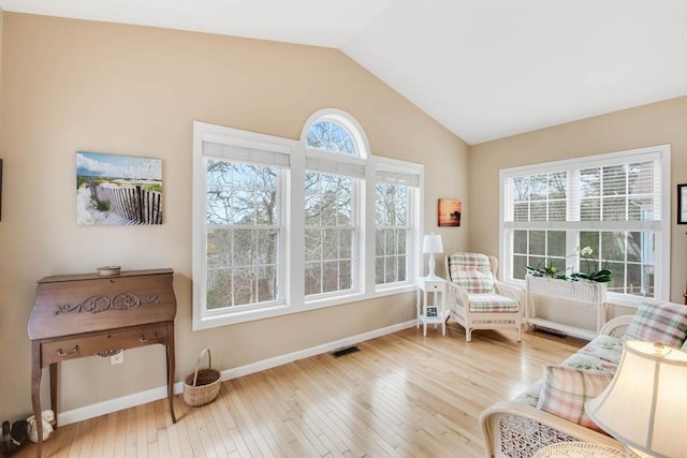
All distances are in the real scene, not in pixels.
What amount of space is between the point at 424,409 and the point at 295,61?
132 inches

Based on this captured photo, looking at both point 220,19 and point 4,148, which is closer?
point 4,148

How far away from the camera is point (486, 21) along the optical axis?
2.68 meters

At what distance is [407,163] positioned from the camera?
407 centimetres

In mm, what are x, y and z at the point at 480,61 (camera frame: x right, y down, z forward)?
(1406, -1720, 3156)

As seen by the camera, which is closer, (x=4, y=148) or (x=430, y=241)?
(x=4, y=148)

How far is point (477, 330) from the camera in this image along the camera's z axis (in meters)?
4.11

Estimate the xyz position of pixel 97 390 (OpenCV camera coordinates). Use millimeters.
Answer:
(-1805, 1188, 2252)

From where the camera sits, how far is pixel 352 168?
3.57m

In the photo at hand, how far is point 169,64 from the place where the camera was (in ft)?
8.09

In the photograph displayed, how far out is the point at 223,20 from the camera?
2.50m

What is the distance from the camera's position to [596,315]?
3.61 metres

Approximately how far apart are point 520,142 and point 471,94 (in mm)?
1171

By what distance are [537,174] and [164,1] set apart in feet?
14.6

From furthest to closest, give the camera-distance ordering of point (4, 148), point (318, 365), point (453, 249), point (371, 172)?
point (453, 249) → point (371, 172) → point (318, 365) → point (4, 148)

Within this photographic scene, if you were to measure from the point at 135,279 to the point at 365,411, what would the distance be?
1.90 m

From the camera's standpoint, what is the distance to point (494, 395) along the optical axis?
8.27 ft

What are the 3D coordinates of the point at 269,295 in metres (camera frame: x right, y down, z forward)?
(-0.74, 0.67, 3.11)

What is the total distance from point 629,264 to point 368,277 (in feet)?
9.63

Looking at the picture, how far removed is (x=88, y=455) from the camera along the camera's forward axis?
6.14 feet

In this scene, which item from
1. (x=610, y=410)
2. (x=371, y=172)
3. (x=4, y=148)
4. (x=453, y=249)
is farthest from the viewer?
(x=453, y=249)

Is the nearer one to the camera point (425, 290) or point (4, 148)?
point (4, 148)

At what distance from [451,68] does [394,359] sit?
3175 mm
